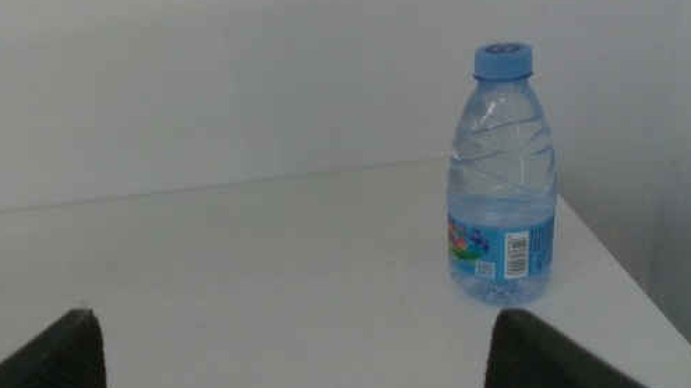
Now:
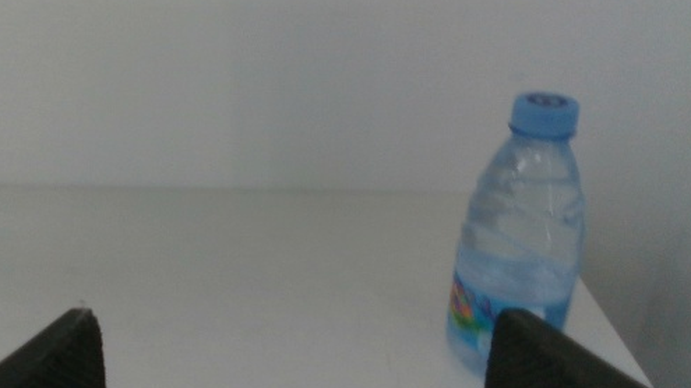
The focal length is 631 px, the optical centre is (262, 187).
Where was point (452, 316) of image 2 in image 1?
[452, 252]
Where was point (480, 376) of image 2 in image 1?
[483, 302]
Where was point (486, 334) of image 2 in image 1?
[481, 262]
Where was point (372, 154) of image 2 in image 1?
[370, 127]
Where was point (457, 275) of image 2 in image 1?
[450, 216]
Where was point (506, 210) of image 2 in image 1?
[482, 149]
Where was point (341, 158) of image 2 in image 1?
[342, 134]
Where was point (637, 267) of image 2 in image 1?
[634, 200]
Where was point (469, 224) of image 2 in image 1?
[453, 167]
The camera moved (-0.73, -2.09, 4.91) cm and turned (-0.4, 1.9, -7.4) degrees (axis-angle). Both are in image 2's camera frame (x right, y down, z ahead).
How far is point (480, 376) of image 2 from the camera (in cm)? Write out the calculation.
In image 1: (483, 302)
Lens distortion: small
Corrected for the turn = (483, 302) rotated by (0.4, -1.9, 7.4) degrees = (443, 322)
Parallax in y = 322 − 376 = -54 px
Pixels from centre = 322 − 187 = 135 px
Depth = (focal length × move down − pixels from centre × move ahead) ÷ parallax = (631 × (-2.09) − 135 × 4.91) ÷ (-54) = (-1318.79 − 662.85) ÷ (-54) = -1981.64 ÷ (-54) = 36.7 cm
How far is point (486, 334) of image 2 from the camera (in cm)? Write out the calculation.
In image 1: (481, 262)
Lens distortion: small
Corrected for the turn = (481, 262) rotated by (0.4, -1.9, 7.4) degrees = (447, 283)
Parallax in y = 283 − 334 = -51 px
Pixels from centre = 283 − 187 = 96 px
Depth = (focal length × move down − pixels from centre × move ahead) ÷ parallax = (631 × (-2.09) − 96 × 4.91) ÷ (-51) = (-1318.79 − 471.36) ÷ (-51) = -1790.15 ÷ (-51) = 35.1 cm
